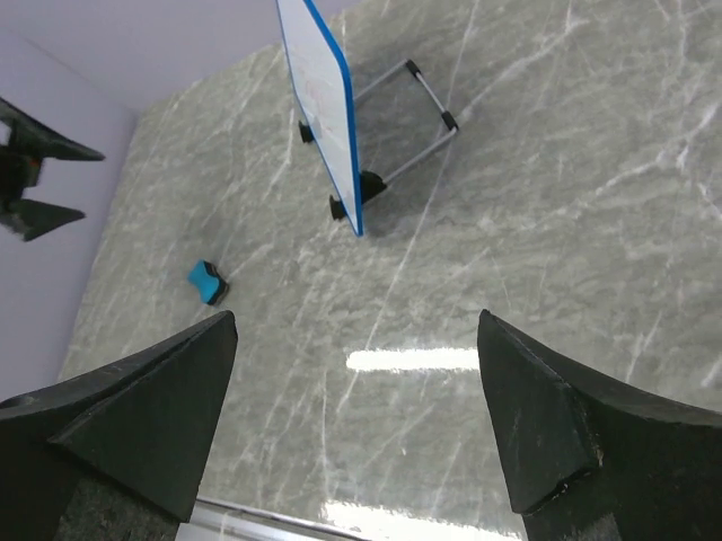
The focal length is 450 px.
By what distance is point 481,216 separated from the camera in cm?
44.4

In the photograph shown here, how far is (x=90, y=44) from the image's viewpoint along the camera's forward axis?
0.81 meters

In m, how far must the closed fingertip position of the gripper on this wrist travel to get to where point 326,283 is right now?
0.37

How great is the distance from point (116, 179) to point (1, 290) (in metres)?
0.30

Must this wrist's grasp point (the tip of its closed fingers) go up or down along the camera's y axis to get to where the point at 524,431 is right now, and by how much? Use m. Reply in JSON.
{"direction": "down", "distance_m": 0.020}

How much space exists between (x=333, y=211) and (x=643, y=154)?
12.74 inches

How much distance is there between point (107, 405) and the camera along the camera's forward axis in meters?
0.08

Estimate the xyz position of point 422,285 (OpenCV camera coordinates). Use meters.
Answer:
(0.053, 0.018, 0.452)

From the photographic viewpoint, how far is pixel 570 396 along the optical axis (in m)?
0.08

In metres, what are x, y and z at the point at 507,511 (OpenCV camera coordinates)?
(0.108, 0.192, 0.347)

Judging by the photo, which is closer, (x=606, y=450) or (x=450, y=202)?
(x=606, y=450)

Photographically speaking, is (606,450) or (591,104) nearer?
(606,450)

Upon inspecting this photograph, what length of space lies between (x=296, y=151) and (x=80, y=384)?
0.58 meters

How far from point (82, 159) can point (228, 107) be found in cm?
31.3

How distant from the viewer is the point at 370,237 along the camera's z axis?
50.9 cm

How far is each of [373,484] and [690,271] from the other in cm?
32.2

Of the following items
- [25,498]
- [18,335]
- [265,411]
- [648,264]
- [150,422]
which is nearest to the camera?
[25,498]

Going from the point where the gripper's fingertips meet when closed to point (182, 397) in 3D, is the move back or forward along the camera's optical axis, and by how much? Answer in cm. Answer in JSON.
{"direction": "back", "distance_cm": 4.1}

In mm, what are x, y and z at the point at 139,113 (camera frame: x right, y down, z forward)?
(-511, -344, 973)

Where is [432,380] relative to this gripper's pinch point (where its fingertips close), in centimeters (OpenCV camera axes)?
(6.4, 8.6, 26.5)

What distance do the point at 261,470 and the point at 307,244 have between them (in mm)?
266

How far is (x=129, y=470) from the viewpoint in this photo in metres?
0.09

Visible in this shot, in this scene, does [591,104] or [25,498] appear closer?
[25,498]

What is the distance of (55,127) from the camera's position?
0.84m

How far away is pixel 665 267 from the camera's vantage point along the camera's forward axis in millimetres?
346

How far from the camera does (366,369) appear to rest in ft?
1.49

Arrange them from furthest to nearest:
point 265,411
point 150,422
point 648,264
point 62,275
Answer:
point 62,275
point 265,411
point 648,264
point 150,422
